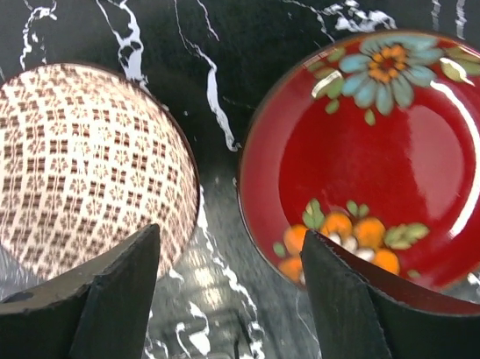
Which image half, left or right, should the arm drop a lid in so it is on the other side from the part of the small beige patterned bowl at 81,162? right
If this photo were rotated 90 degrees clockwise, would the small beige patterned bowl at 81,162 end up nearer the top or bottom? top
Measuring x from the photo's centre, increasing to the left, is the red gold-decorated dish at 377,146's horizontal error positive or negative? negative
